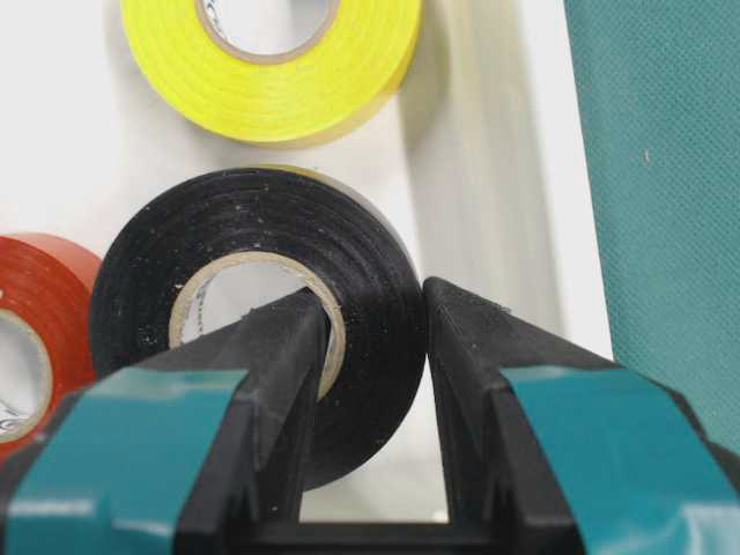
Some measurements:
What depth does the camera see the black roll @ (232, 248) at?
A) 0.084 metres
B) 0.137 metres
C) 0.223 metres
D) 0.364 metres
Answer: B
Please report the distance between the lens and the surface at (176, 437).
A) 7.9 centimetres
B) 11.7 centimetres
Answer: A
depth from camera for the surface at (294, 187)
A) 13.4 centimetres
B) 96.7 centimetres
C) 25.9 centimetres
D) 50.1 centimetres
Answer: A
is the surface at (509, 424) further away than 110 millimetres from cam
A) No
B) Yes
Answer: A
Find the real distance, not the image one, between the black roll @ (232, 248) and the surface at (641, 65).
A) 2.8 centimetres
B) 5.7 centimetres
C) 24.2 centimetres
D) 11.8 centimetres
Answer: D
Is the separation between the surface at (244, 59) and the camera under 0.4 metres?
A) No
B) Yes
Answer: B
